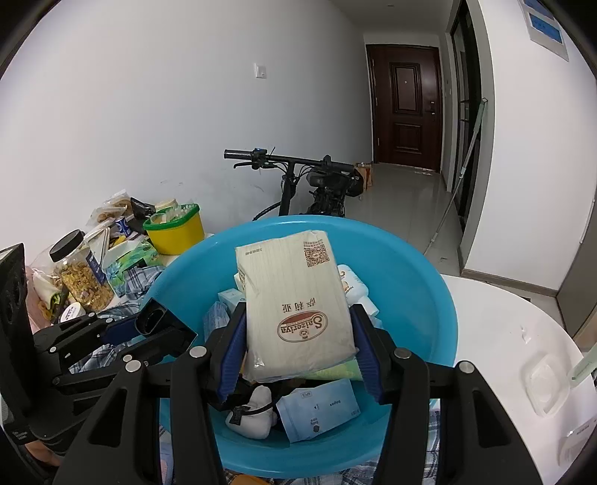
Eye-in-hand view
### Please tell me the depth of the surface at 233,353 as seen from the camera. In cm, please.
8.2 centimeters or so.

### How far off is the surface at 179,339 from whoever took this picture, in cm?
It's about 14.3 centimeters away.

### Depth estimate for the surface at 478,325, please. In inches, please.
It's roughly 9.8 inches from the lens.

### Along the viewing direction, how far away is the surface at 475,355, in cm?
Close to 21.2 centimeters.

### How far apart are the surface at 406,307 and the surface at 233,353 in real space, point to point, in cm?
Looks like 22.2 centimeters.

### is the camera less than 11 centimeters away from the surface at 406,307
no

